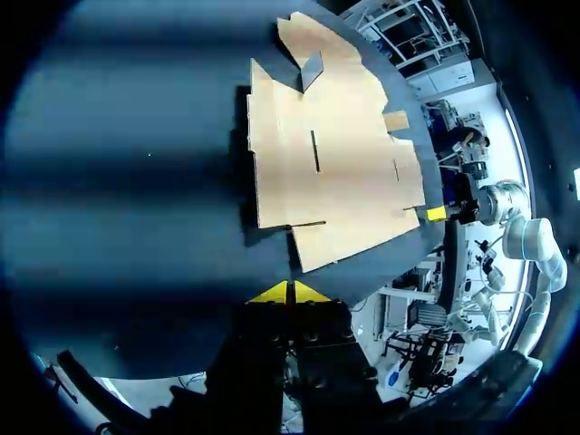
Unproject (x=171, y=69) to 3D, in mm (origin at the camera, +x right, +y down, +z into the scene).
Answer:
(-98, -117, 99)

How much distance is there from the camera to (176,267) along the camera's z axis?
99mm

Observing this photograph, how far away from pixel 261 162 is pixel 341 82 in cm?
20.6

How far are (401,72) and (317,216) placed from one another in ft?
13.557

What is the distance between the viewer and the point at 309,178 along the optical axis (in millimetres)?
165

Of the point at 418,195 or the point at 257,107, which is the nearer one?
the point at 257,107

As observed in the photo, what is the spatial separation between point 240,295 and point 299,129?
0.148m

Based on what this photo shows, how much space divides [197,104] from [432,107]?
4.946 metres

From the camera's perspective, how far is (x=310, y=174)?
0.166m

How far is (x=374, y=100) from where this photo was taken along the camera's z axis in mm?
280

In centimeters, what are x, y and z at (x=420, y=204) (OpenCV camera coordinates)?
(24.5, -1.6, 30.4)

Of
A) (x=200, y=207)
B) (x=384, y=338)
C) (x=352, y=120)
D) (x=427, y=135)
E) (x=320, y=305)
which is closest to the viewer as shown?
(x=320, y=305)

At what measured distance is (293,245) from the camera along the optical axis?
0.150 metres

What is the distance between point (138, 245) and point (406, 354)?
302.8 cm

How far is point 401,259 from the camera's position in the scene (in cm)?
27.1

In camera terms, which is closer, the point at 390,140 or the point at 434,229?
the point at 390,140

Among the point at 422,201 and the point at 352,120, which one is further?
the point at 422,201

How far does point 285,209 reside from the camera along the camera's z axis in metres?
0.143

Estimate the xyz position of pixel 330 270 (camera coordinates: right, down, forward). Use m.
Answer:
(0.036, 0.055, 0.172)

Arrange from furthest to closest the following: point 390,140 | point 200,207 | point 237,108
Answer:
1. point 390,140
2. point 237,108
3. point 200,207

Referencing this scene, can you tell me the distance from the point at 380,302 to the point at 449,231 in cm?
100.8

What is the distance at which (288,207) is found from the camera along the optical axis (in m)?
0.147

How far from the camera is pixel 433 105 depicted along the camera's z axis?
2.964 m
